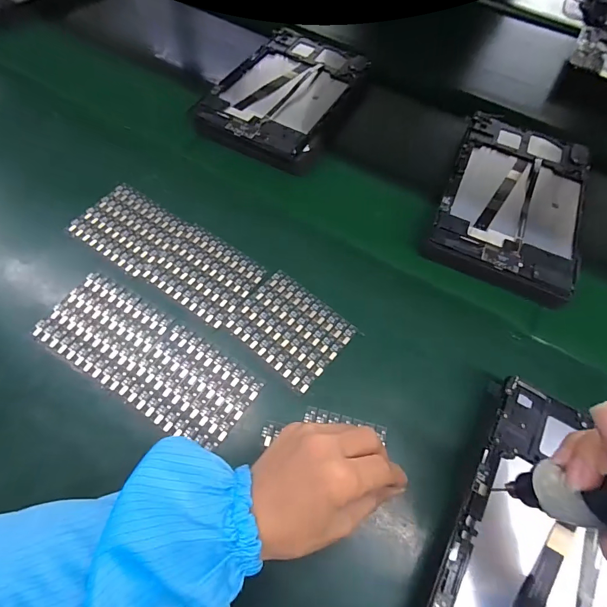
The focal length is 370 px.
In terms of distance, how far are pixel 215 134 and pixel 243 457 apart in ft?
1.21

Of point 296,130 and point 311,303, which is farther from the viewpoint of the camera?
point 296,130

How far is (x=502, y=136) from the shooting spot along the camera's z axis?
46.6 centimetres

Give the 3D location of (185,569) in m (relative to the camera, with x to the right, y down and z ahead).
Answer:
(-0.067, 0.150, 0.206)

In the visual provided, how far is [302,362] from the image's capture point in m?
0.33

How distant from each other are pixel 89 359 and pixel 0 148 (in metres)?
0.44

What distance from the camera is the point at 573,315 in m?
0.38

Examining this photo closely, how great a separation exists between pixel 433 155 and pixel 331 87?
0.683 ft

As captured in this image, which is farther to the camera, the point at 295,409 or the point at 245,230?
the point at 245,230

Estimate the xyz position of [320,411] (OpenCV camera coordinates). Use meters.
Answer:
(0.014, 0.093, 0.315)

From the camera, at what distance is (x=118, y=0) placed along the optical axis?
663 millimetres

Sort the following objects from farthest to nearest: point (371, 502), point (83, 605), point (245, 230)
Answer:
1. point (245, 230)
2. point (371, 502)
3. point (83, 605)

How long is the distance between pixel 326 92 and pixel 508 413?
0.43 m

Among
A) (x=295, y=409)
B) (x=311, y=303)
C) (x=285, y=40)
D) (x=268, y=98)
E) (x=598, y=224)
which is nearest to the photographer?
(x=295, y=409)

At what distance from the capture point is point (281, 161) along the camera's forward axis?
1.434 ft

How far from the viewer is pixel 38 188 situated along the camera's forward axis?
60.8 centimetres

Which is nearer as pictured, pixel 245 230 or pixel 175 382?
pixel 175 382

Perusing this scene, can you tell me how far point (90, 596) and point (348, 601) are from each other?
0.17m

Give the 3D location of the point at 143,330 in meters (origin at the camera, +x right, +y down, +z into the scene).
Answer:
(-0.148, 0.025, 0.337)

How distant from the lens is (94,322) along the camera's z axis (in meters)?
0.34

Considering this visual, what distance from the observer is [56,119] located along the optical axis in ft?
1.97

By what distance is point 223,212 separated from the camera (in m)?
0.44

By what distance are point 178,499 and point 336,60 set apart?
0.57 meters
